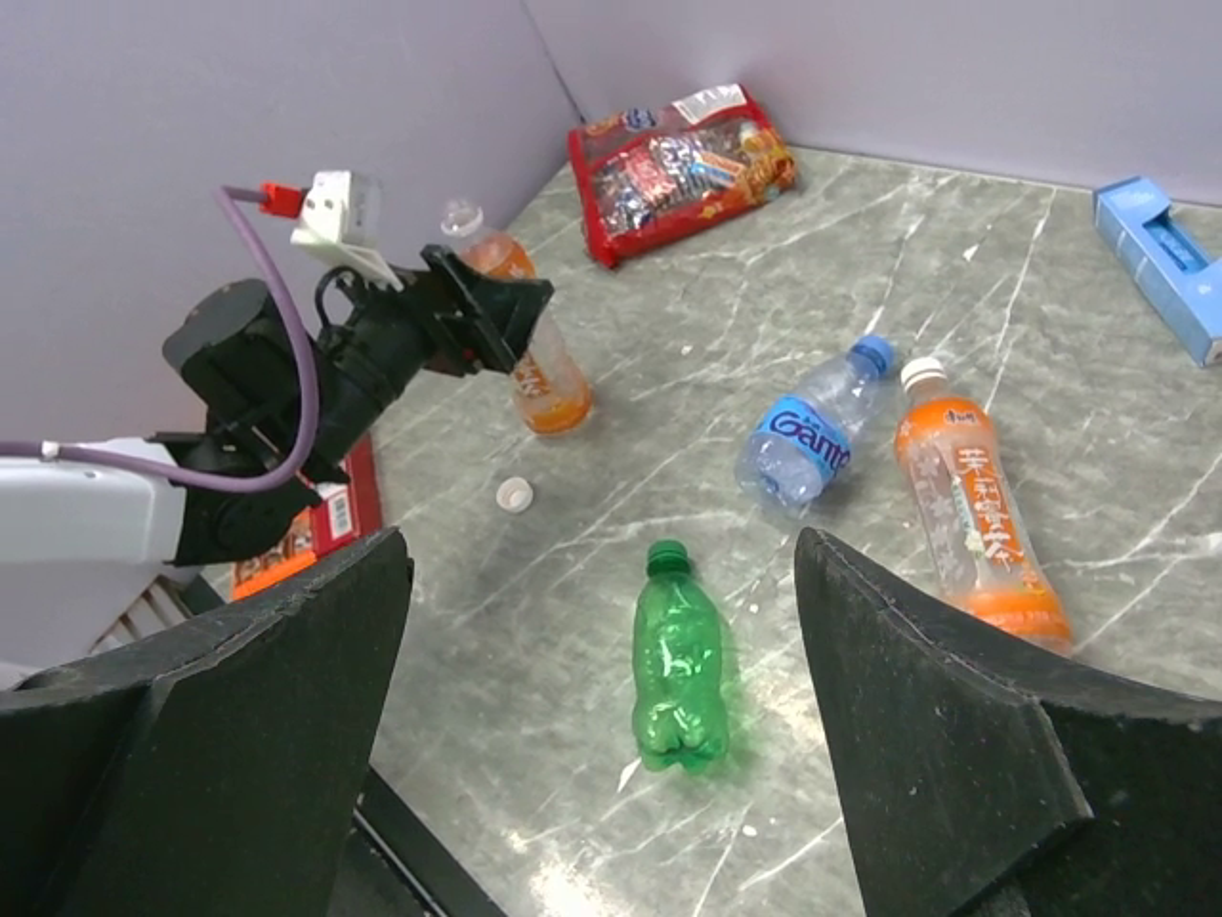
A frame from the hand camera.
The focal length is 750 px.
Operator: If they were matching objects, which would take up more pixels in this wrist-camera shot, the white cap at <516, 495> or the green bottle at <680, 726>?
Robot: the green bottle
Operator: If the white cap at <516, 495> and the blue cap at <875, 348> were packed into a tray keeping their left-to-right order from the photo, which end would the white cap at <516, 495> go in, left or right?
Robot: left
Operator: In image coordinates where y increases downward, which object has the bigger y value: the white cap at <516, 495> or the blue cap at <875, 348>?
Robot: the white cap
Operator: Tap the blue cap at <875, 348> on its left side, camera view. Does the blue cap at <875, 348> end up farther or closer, relative to the white cap at <516, 495>?
Robot: farther
Operator: If a level laser beam moves upward across the image from its bottom, which of the green bottle at <680, 726> or the white cap at <516, 495> does it cross first?
Robot: the green bottle
